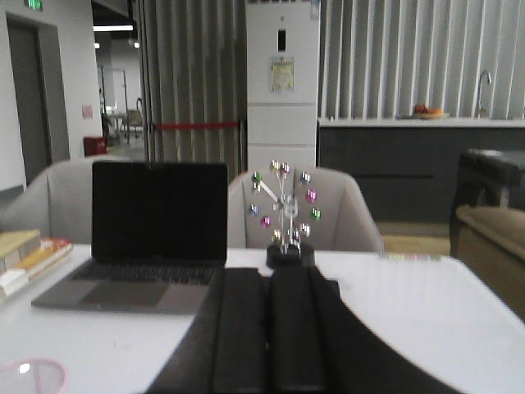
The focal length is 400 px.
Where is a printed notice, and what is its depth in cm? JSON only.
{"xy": [283, 74], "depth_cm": 334.5}
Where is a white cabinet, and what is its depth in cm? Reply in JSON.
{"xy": [283, 49], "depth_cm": 328.6}
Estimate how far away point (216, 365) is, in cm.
7.7
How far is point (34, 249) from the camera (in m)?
0.842
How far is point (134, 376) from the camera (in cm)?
52.0
